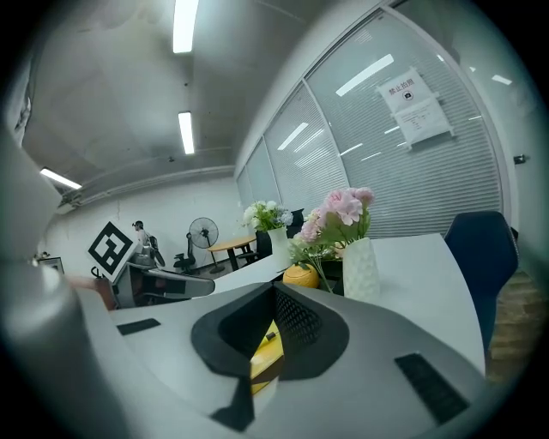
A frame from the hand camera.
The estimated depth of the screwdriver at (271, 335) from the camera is 24.4 centimeters.
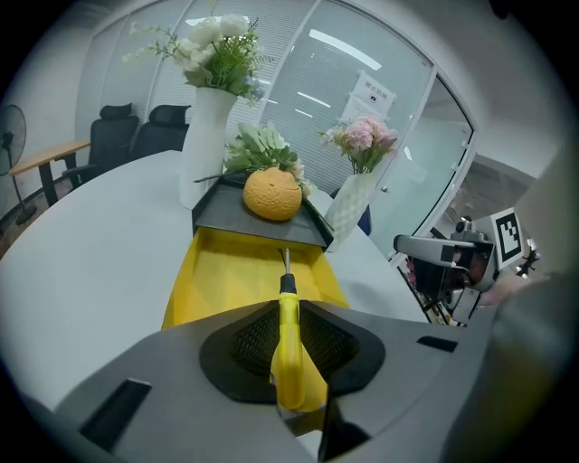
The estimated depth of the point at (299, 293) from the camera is 19.3 centimeters.
